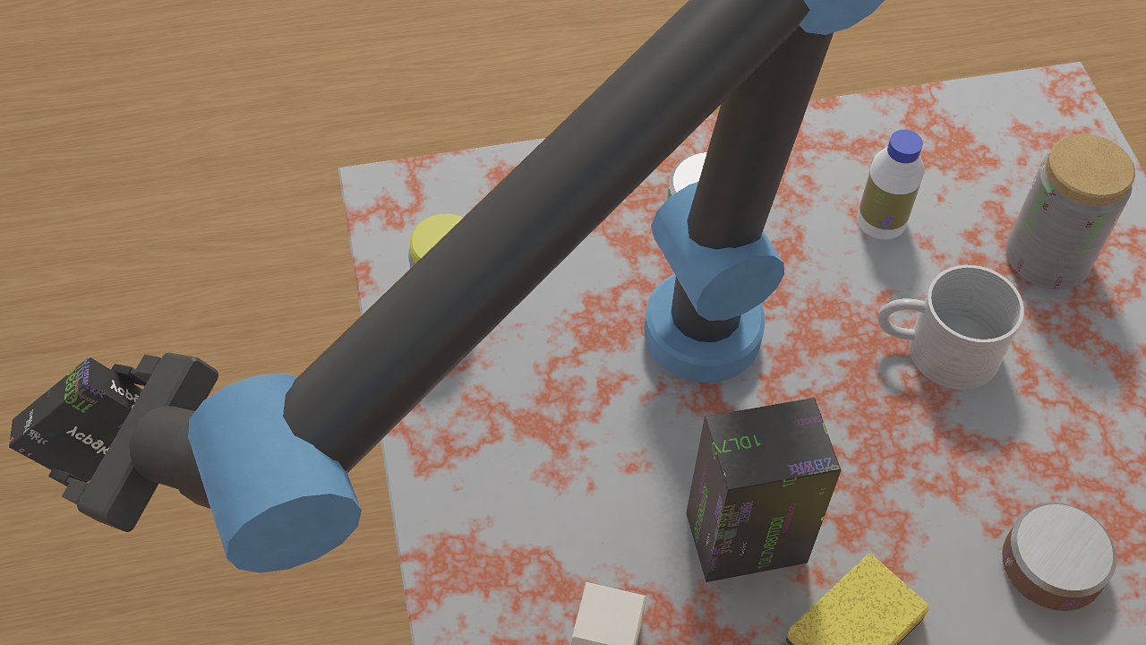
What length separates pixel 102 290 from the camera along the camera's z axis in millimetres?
2293

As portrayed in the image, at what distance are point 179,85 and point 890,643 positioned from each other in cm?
185.8

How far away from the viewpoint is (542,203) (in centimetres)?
87.5

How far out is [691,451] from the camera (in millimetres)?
1239

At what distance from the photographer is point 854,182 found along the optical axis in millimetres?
1421

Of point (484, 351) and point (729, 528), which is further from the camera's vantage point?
point (484, 351)

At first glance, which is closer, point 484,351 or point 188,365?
point 188,365

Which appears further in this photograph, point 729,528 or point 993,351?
point 993,351

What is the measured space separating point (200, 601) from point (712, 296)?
1.115 metres

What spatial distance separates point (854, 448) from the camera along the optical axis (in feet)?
4.084

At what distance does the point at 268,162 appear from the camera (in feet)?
8.061

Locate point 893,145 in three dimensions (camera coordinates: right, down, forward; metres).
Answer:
(0.292, -0.161, 1.297)

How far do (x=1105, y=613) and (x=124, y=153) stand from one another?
72.98 inches

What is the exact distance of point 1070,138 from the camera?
1275mm

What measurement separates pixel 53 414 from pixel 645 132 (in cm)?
47.5

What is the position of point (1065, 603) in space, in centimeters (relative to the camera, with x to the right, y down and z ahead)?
(39.7, 22.6, 114.5)

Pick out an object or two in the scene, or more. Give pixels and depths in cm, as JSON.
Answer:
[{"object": "sponge", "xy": [861, 610], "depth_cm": 113.1}, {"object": "box", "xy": [760, 488], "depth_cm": 104.7}]

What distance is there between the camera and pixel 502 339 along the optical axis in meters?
1.302
